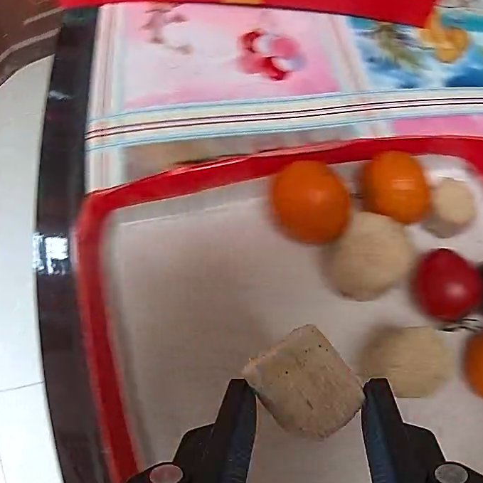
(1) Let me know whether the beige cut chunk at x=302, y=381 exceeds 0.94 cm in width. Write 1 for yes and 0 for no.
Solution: 1
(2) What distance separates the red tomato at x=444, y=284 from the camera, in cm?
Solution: About 17.8 cm
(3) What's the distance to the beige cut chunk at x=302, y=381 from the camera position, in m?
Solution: About 0.110 m
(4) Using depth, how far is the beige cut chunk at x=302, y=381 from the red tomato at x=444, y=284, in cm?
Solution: About 9.3 cm
